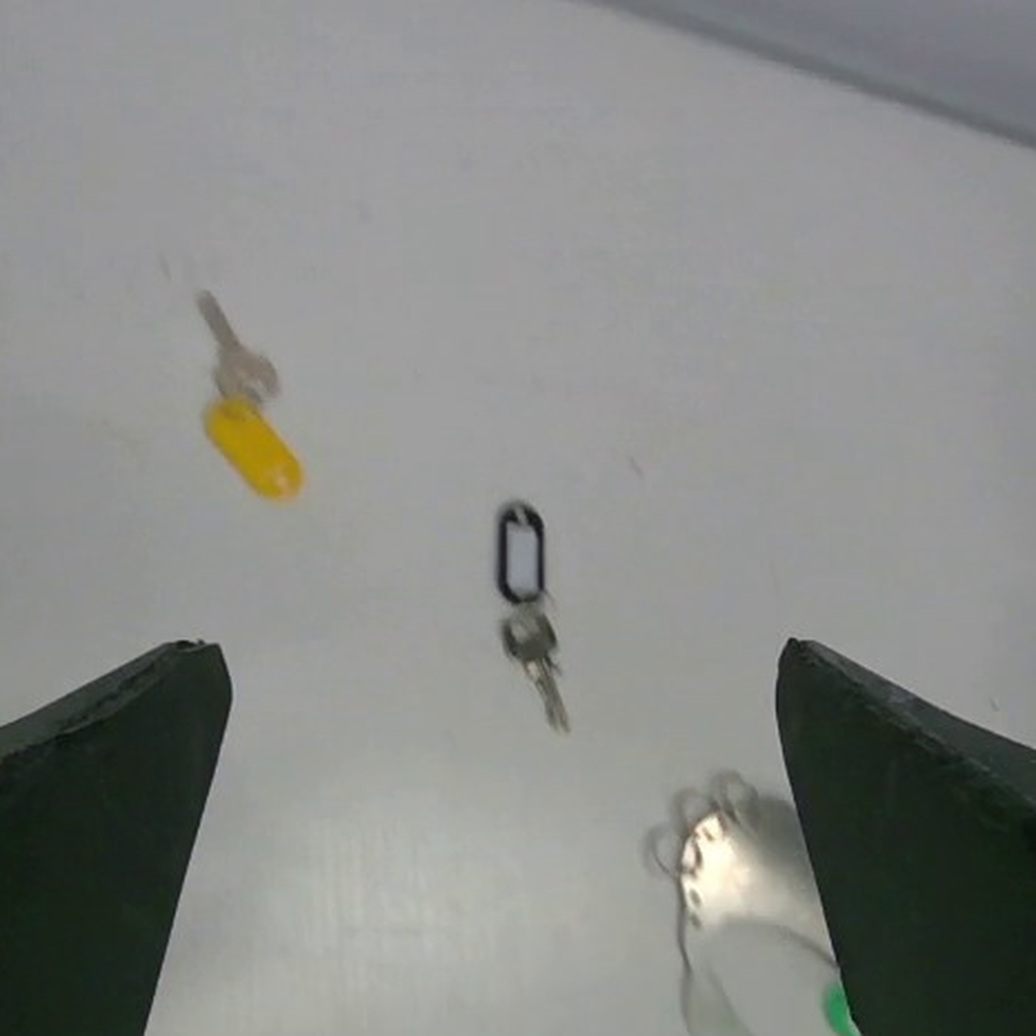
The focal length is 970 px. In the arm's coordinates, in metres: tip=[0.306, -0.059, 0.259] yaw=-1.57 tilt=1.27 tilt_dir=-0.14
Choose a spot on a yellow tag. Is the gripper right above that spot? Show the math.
Yellow tag: pixel (245, 439)
Where the gripper would land: (229, 801)
Error right in the picture ≈ -0.009 m
Error up in the picture ≈ 0.145 m
Picture right, in the arm's axes = (cos(yaw), sin(yaw)) = (cos(-1.57), sin(-1.57)) = (0.001, -1.000)
Picture up, in the arm's axes = (-sin(yaw), cos(yaw)) = (1.000, 0.001)
Move = error right × picture right + error up × picture up = -0.009 × (0.001, -1.000) + 0.145 × (1.000, 0.001) = (0.145, 0.009) m
Target = tip + move = (0.306, -0.059) + (0.145, 0.009) = (0.451, -0.050) m
Length of the move = √(0.145² + 0.009²) = 0.145 m
Lined up (within 0.02 m)? 0.145 ≥ 0.02, so no
